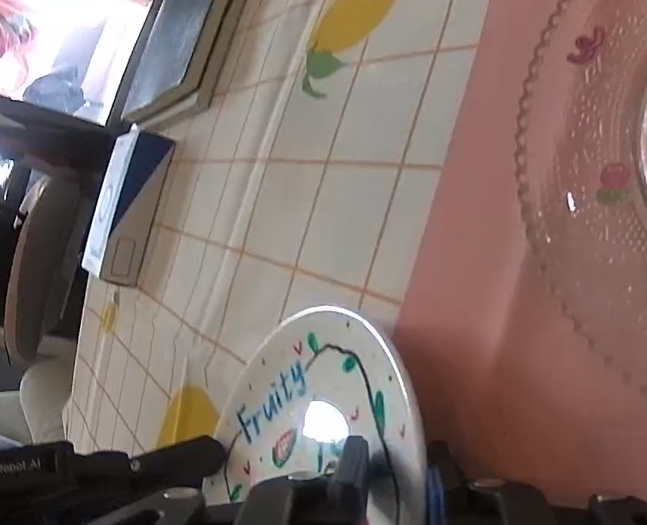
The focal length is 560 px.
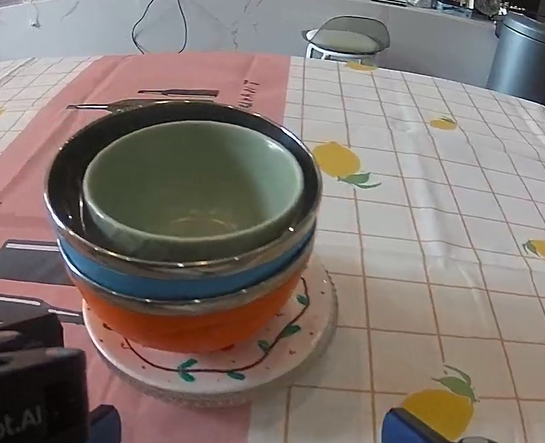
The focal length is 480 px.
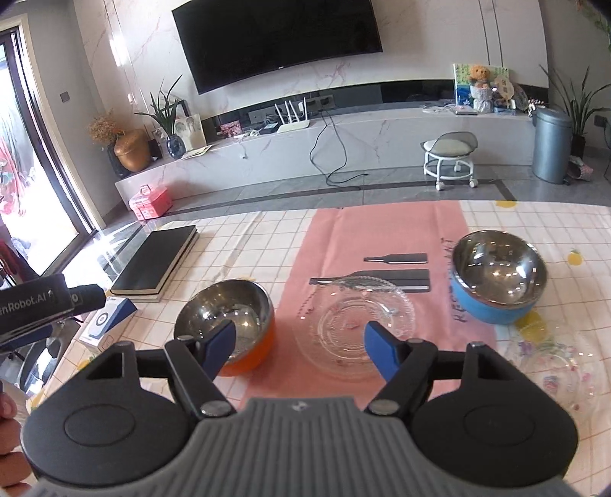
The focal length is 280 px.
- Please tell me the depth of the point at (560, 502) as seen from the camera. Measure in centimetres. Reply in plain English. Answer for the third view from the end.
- The point at (560, 502) appears at a camera distance of 11.3 cm.
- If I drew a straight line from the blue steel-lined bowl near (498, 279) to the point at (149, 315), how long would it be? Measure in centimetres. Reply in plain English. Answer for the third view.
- A straight line from the blue steel-lined bowl near (498, 279) to the point at (149, 315) would be 53.9 cm long.
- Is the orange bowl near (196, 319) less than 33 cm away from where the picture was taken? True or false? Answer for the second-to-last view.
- true
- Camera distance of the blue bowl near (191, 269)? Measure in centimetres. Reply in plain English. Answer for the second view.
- The distance from the camera to the blue bowl near (191, 269) comes out to 16.9 cm.
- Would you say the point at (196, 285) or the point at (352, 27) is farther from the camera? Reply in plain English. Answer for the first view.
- Comparing how far the point at (196, 285) and the point at (352, 27) are from the camera, the farther is the point at (196, 285).
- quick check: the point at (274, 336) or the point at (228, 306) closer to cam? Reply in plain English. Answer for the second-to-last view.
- When the point at (274, 336) and the point at (228, 306) are compared by distance to the camera, the closer is the point at (228, 306).
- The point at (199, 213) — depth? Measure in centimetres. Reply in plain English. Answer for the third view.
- The estimated depth of the point at (199, 213) from the camera is 169.2 cm.
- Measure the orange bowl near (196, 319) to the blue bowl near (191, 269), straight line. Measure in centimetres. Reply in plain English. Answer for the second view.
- Between the orange bowl near (196, 319) and the blue bowl near (191, 269), the distance is 2.8 cm.
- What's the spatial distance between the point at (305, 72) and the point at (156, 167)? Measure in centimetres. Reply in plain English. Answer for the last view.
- The distance from the point at (305, 72) to the point at (156, 167) is 124.4 cm.
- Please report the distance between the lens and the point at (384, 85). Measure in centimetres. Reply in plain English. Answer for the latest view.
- In camera coordinates, the point at (384, 85) has a depth of 146.3 cm.
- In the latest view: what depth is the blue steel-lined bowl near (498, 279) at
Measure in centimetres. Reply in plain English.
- The scene depth at the blue steel-lined bowl near (498, 279) is 28.9 cm.
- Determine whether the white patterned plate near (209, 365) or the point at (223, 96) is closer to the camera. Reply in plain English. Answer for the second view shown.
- In the depth comparison of the white patterned plate near (209, 365) and the point at (223, 96), the closer one is the white patterned plate near (209, 365).
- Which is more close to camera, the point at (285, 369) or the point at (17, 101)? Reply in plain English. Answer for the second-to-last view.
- The point at (285, 369) and the point at (17, 101) differ in depth, and the closer of them is the point at (285, 369).
